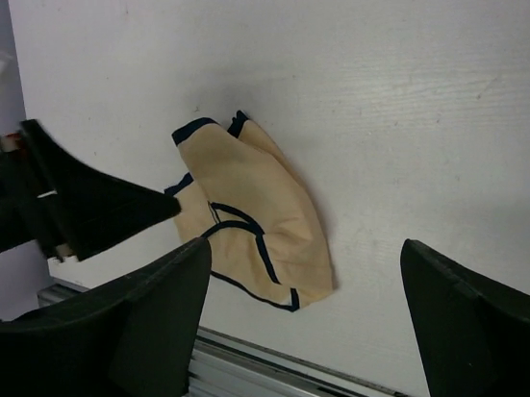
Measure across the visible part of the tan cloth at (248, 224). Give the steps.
True size ~ 23.4 cm
Edge pixels: (201, 119), (286, 309)
Size in the image = sqrt((286 - 201)**2 + (309 - 119)**2) = 208 px
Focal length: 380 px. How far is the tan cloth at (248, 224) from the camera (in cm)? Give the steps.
Depth = focal length * true size / size in the image = 380 * 23.4 / 208 = 42.8 cm
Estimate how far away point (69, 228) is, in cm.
26.1
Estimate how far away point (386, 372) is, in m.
0.39
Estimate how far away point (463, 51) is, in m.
0.30
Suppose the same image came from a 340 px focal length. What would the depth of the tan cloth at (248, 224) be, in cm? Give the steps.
Depth = focal length * true size / size in the image = 340 * 23.4 / 208 = 38.2 cm
